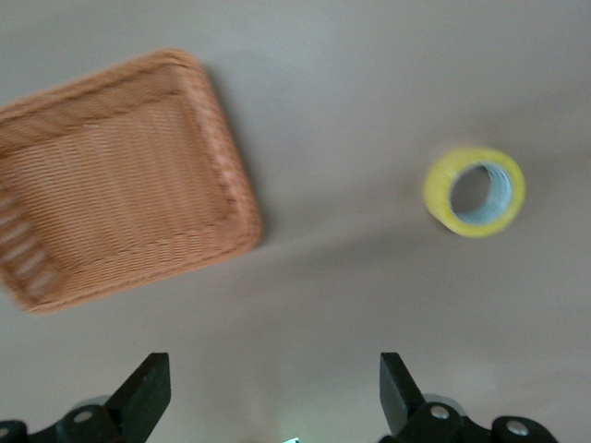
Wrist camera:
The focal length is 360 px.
If the yellowish roll were shoved to the left across the picture, would it head toward the middle or the edge?
the middle
If the camera wanted to lean toward the brown basket @ (126, 193), which way would it lean, left or right?
left
Would the yellowish roll mostly fit inside a crop of the image's right half?
yes
